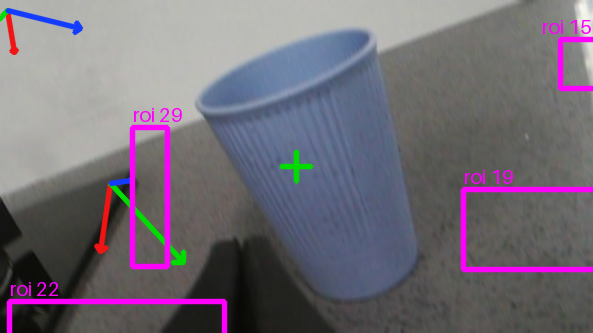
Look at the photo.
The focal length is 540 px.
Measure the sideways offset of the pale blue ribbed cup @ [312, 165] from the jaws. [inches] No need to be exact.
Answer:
With respect to the gripper tips, the lateral displacement of the pale blue ribbed cup @ [312, 165] is 1 inch right.
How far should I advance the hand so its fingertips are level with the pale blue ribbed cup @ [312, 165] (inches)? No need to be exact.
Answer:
Counting only the direction the gripper points, the pale blue ribbed cup @ [312, 165] is ahead of the jaw tips by 3 inches.
